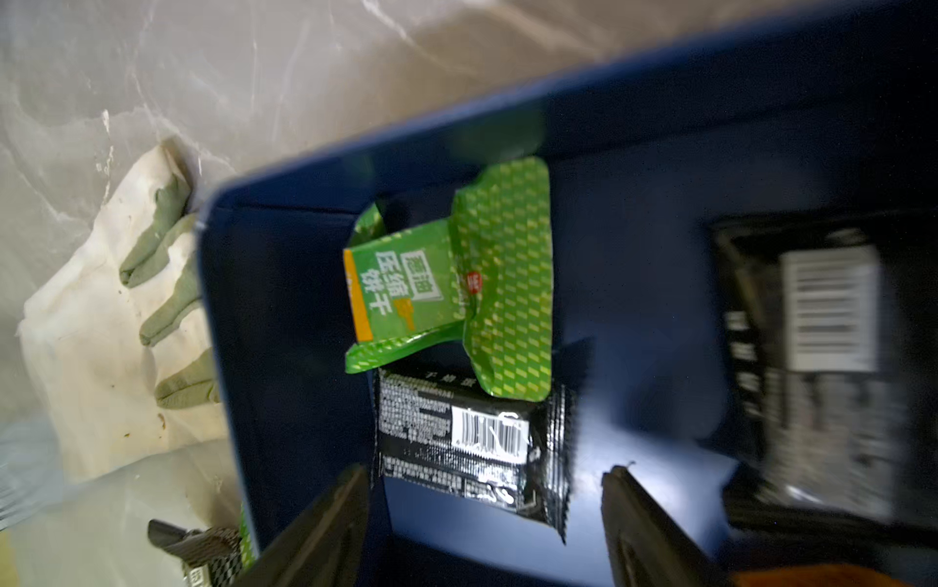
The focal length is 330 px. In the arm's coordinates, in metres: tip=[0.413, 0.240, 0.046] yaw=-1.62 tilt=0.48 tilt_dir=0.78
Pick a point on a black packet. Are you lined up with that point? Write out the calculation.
Black packet: pixel (472, 446)
Going straight down, the gripper lands at: (497, 445)
Error right in the image ≈ -0.010 m
Error up in the image ≈ -0.002 m
Image right, in the arm's axes = (cos(yaw), sin(yaw)) = (cos(-1.62), sin(-1.62)) = (-0.049, -0.999)
Image up, in the arm's axes = (-sin(yaw), cos(yaw)) = (0.999, -0.049)
Move = error right × image right + error up × image up = -0.010 × (-0.049, -0.999) + (-0.002) × (0.999, -0.049) = (-0.002, 0.010) m
Goal = tip + move = (0.413, 0.240) + (-0.002, 0.010) = (0.411, 0.250) m
Distance to move = √((-0.002)² + 0.010²) = 0.010 m
Lined up (within 0.02 m)? 0.010 < 0.02, so yes
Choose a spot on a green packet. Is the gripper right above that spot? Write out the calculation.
Green packet: pixel (406, 299)
Going straight down, the gripper lands at: (497, 445)
Error right in the image ≈ -0.030 m
Error up in the image ≈ 0.047 m
Image right, in the arm's axes = (cos(yaw), sin(yaw)) = (cos(-1.62), sin(-1.62)) = (-0.049, -0.999)
Image up, in the arm's axes = (-sin(yaw), cos(yaw)) = (0.999, -0.049)
Move = error right × image right + error up × image up = -0.030 × (-0.049, -0.999) + 0.047 × (0.999, -0.049) = (0.048, 0.028) m
Goal = tip + move = (0.413, 0.240) + (0.048, 0.028) = (0.461, 0.268) m
Distance to move = √(0.048² + 0.028²) = 0.056 m
Lined up (within 0.02 m)? 0.056 ≥ 0.02, so no
